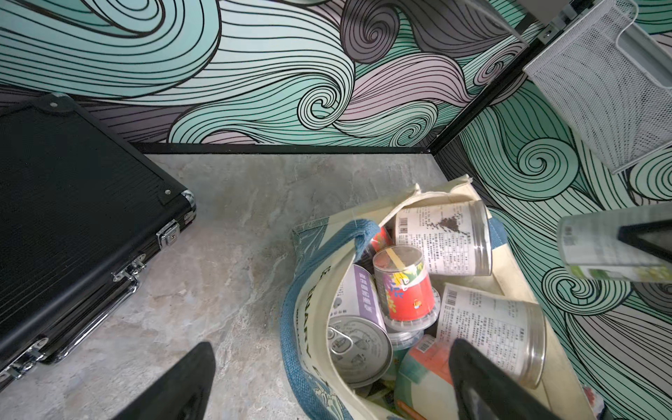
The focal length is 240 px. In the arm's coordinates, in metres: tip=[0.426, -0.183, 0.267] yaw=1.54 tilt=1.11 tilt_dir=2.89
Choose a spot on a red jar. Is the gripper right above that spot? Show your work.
Red jar: at (406, 291)
Spot straight below the gripper: (246, 373)
Error right in the image ≈ 0.125 m
Error up in the image ≈ 0.063 m
Image right, in the arm's axes = (cos(yaw), sin(yaw)) = (cos(1.54), sin(1.54)) = (0.031, 1.000)
Image up, in the arm's axes = (-sin(yaw), cos(yaw)) = (-1.000, 0.031)
Move = error right · image right + error up · image up = 0.125 · (0.031, 1.000) + 0.063 · (-1.000, 0.031) = (-0.059, 0.127) m
Goal = tip + move = (0.426, -0.183) + (-0.059, 0.127) = (0.367, -0.056) m
Distance to move = √((-0.059)² + 0.127²) = 0.140 m
Lined up (within 0.02 m)? 0.140 ≥ 0.02, so no
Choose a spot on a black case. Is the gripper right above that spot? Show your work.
Black case: at (72, 189)
Spot straight below the gripper: (246, 373)
Error right in the image ≈ -0.219 m
Error up in the image ≈ 0.151 m
Image right, in the arm's axes = (cos(yaw), sin(yaw)) = (cos(1.54), sin(1.54)) = (0.031, 1.000)
Image up, in the arm's axes = (-sin(yaw), cos(yaw)) = (-1.000, 0.031)
Move = error right · image right + error up · image up = -0.219 · (0.031, 1.000) + 0.151 · (-1.000, 0.031) = (-0.158, -0.214) m
Goal = tip + move = (0.426, -0.183) + (-0.158, -0.214) = (0.268, -0.397) m
Distance to move = √((-0.158)² + (-0.214)²) = 0.266 m
Lined up (within 0.02 m)? 0.266 ≥ 0.02, so no
